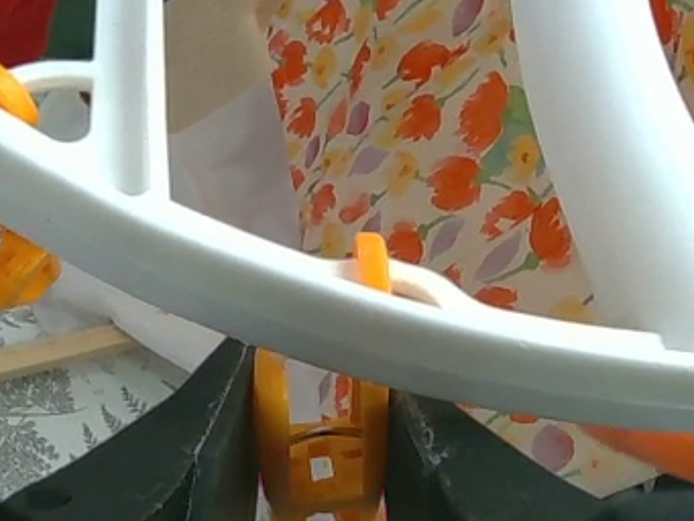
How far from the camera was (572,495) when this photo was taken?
77mm

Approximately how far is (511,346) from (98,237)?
49 millimetres

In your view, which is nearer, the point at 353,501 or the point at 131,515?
the point at 131,515

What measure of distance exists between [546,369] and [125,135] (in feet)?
0.191

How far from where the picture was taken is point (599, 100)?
0.413 ft

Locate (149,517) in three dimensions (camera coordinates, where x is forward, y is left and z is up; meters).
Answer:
(0.068, 0.017, -0.022)

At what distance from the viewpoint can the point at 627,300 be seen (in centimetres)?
11.3

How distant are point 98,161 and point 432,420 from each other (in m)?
0.052

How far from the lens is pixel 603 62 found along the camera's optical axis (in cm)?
12.8

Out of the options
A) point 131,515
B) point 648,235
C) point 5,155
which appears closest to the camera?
point 131,515

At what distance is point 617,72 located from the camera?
127 millimetres

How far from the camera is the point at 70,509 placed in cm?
7.1

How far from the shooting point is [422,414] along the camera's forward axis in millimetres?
104

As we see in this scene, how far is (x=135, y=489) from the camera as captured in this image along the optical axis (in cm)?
7.9

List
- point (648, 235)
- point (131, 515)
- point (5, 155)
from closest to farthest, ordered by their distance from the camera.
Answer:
point (131, 515)
point (5, 155)
point (648, 235)

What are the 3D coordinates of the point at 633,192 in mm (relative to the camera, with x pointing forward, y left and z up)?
(119, -42, 10)

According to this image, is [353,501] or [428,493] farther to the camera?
[353,501]

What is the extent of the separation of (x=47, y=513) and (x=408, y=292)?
0.156 feet

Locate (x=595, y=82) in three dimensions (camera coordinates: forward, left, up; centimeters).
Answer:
(12.7, -3.9, 2.8)

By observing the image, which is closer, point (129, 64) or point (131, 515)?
point (131, 515)

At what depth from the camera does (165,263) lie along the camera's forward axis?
0.088 metres

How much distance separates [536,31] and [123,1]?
0.068m
